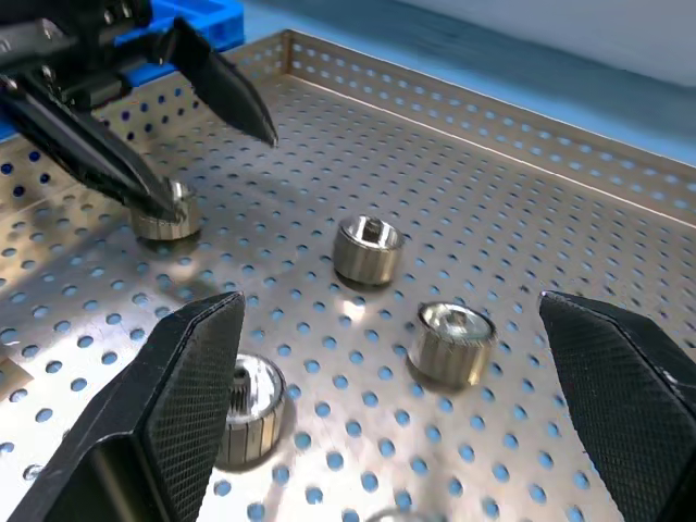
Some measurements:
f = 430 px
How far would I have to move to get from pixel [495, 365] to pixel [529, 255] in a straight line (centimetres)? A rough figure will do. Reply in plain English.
The actual distance between pixel [495, 365] and pixel [529, 255] is close to 9 centimetres.
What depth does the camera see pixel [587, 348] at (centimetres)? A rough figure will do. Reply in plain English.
The z-distance from the camera to pixel [587, 348] is 8 centimetres.
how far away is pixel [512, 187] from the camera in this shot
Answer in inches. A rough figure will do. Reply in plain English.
Along the camera's viewing axis, pixel [512, 187] is 12 inches out.
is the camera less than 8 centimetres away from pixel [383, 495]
Nope
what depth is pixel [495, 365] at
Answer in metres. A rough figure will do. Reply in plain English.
In this image, the depth of pixel [495, 365] is roughly 0.21 metres.
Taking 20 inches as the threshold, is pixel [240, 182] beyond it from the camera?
Nope
